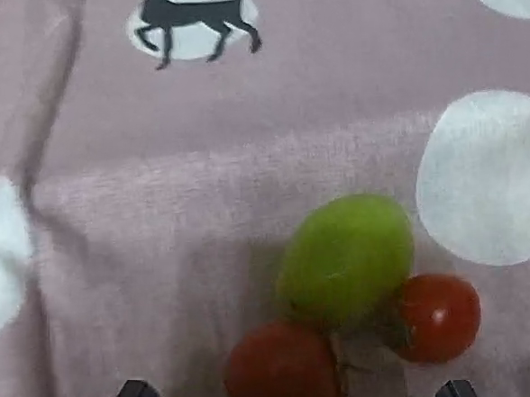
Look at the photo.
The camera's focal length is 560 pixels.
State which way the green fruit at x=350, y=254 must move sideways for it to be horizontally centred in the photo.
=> Left
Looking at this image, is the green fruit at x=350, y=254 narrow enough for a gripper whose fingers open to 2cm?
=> No
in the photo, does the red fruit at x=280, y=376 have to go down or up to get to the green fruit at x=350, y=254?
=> Up
